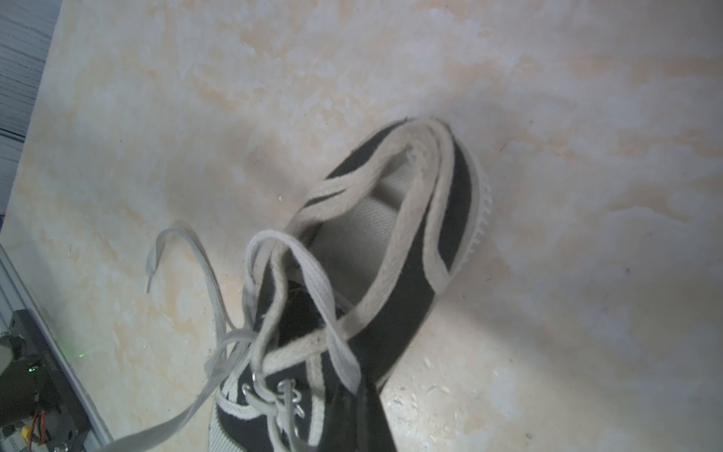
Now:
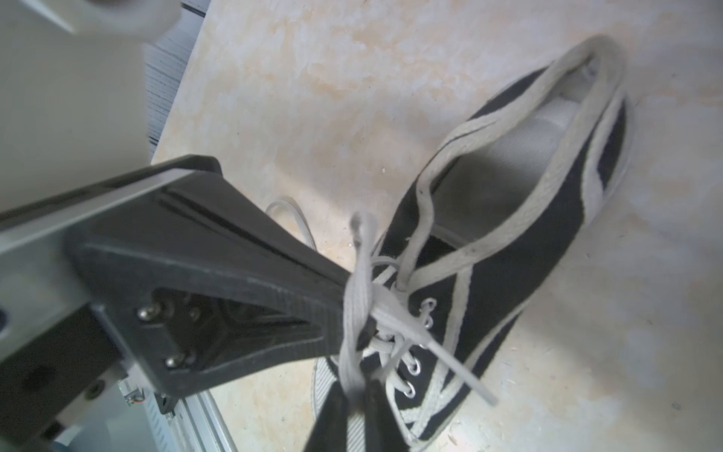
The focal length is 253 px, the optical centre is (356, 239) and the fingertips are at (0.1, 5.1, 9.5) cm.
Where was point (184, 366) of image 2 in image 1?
out of view
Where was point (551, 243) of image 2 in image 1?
[402, 320]
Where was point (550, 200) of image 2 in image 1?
[390, 291]
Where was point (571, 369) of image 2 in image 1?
[450, 405]
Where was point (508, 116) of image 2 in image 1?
[353, 189]
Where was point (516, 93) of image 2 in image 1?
[360, 161]
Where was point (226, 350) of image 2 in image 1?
out of view
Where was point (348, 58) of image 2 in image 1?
[237, 63]
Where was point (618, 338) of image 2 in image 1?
[486, 376]
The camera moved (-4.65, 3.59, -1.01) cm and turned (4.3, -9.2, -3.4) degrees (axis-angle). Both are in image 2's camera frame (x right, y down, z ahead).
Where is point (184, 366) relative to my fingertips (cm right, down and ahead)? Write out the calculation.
Same point in image 1: out of view, so can't triangulate
Estimated depth ≈ 7.8 cm
Right of the camera ≈ -5.4 cm
Down from the camera ≈ 3.6 cm
Offset = (right, down, depth) - fingertips = (-5.4, 3.6, 7.8) - (0.1, 5.1, 9.5) = (-5.5, -1.5, -1.7) cm
Between the fingers? no
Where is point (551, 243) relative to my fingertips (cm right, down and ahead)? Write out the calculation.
Same point in image 1: (402, 320)
Lens distortion: small
Without the rotation = (402, 320) rotated by (-4.3, 9.2, 3.4) degrees = (442, 350)
Parallax in x = 442 - 551 = -109 px
Pixels from centre = 442 - 356 = 86 px
Depth = (focal length · move right - pixels from centre · move ahead) / parallax = (253 · (-4.65) - 86 · (-1.01)) / (-109) = (-1176.45 - (-86.86)) / (-109) = -1089.59 / (-109) = 10.0 cm
Right of the camera = (x - centre x) · depth / focal length = (551 - 356) · 10.0 / 253 = 7.7 cm
Down from the camera = (y - centre y) · depth / focal length = (243 - 239) · 10.0 / 253 = 0.2 cm
Offset = (right, down, depth) - fingertips = (7.7, 0.2, 10.0) - (0.1, 5.1, 9.5) = (7.6, -4.9, 0.5) cm
Between the fingers? no
